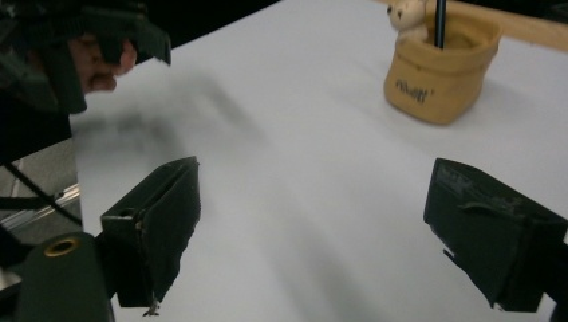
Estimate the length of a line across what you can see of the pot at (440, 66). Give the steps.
True size ~ 7.7 cm
Edges: (396, 44), (482, 81)
Size in the image = sqrt((482 - 396)**2 + (81 - 44)**2) = 94 px
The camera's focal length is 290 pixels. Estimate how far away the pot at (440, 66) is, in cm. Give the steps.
Depth = focal length * true size / size in the image = 290 * 7.7 / 94 = 23.8 cm
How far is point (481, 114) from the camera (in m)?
0.27
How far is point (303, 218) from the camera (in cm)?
23.5
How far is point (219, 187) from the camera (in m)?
0.28
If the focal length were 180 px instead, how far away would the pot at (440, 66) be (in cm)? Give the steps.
Depth = focal length * true size / size in the image = 180 * 7.7 / 94 = 14.7 cm
